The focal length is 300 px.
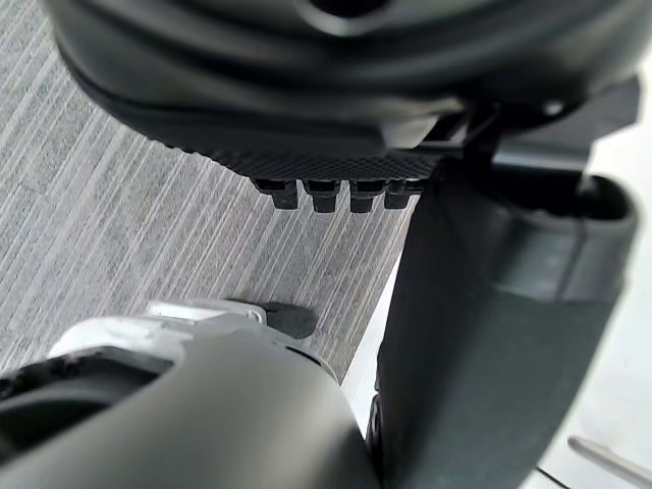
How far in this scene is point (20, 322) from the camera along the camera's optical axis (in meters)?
0.528

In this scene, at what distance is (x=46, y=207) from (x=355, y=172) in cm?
70.8

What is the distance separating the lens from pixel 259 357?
113 mm

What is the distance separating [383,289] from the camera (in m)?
0.666

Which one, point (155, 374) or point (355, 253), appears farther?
point (355, 253)

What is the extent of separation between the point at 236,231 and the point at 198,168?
14.2cm

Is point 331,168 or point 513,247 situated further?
point 331,168

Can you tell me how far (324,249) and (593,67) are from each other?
1.985 ft

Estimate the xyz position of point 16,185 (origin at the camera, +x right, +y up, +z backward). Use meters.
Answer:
(-0.577, 0.130, -0.530)

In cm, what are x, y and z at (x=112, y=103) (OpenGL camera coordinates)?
(-4.0, 2.8, -5.4)

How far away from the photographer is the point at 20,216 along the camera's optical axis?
0.531m

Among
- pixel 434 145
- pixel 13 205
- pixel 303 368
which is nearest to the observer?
pixel 434 145

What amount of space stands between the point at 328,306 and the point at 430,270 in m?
0.594

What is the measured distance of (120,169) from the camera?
1.860 ft

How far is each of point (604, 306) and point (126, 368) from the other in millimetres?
81

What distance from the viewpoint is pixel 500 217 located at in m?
0.041

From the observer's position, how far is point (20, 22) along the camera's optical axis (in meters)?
0.532

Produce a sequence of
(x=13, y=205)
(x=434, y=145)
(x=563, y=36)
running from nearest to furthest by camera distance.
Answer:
1. (x=563, y=36)
2. (x=434, y=145)
3. (x=13, y=205)

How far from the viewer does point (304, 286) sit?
0.630 metres

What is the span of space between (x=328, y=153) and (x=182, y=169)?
62.5 cm

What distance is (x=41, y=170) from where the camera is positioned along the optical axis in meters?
0.540

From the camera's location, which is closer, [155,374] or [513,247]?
[513,247]

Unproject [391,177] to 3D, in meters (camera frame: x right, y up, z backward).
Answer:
(0.013, 0.021, -0.079)
